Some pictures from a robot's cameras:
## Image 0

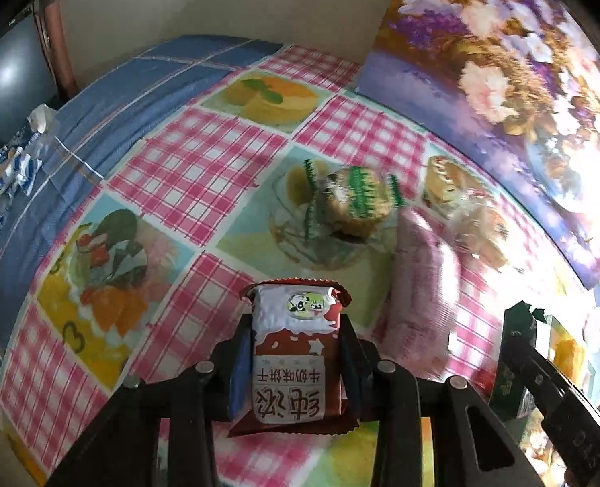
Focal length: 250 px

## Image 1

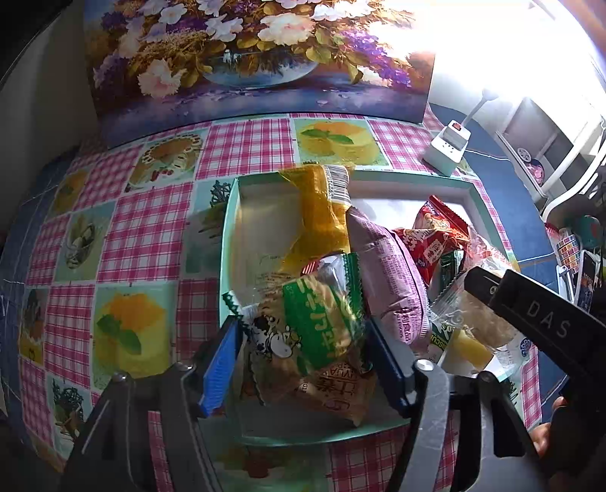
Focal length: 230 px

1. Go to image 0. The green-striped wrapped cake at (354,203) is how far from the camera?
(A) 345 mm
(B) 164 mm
B
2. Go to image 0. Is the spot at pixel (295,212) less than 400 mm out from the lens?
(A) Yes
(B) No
A
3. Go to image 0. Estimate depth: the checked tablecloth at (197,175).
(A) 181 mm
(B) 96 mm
A
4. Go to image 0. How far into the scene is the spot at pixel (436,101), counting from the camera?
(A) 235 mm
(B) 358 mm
A
